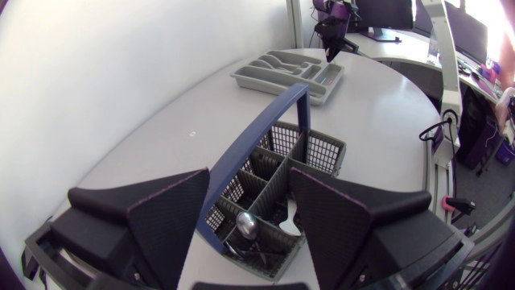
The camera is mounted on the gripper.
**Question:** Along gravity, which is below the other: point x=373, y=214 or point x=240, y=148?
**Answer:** It's point x=240, y=148.

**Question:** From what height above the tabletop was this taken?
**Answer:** The camera is at 326mm.

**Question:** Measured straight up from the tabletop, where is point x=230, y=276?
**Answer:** It's 0mm up.

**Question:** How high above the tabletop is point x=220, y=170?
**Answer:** It's 216mm up.

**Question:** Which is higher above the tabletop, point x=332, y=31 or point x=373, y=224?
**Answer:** Point x=373, y=224 is higher.

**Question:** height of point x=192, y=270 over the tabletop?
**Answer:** It's 0mm up.

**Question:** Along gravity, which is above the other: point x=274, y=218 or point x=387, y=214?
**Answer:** It's point x=387, y=214.

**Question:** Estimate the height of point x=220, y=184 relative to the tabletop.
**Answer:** Its height is 214mm.

